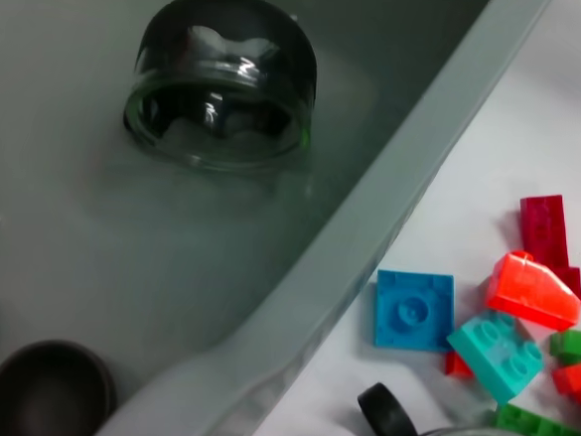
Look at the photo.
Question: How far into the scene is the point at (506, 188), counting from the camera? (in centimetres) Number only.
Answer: 27.7

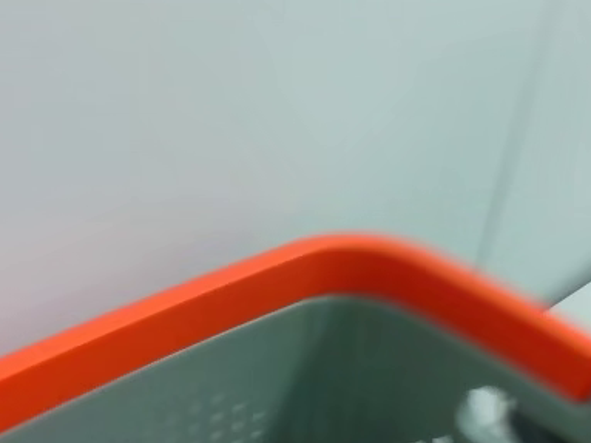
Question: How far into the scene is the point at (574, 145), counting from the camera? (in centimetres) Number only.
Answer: 56.1

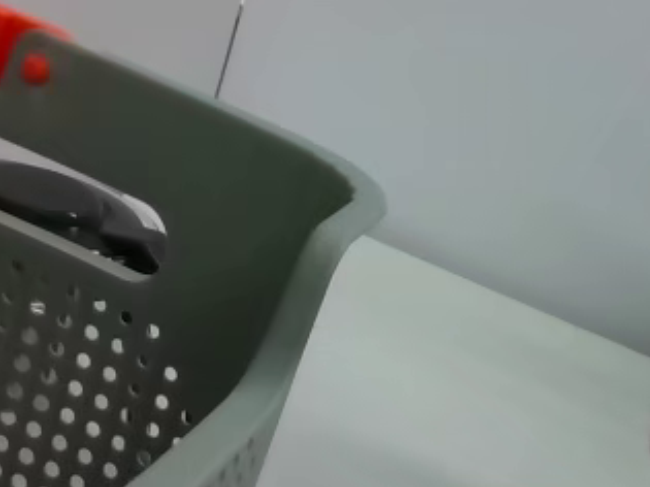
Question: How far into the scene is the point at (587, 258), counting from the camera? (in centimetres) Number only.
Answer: 87.4

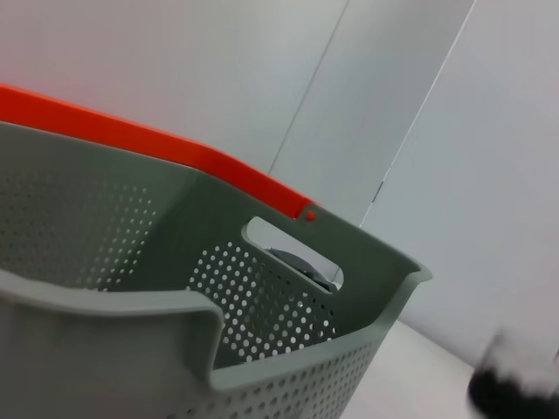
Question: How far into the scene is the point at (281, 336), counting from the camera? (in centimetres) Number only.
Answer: 47.4

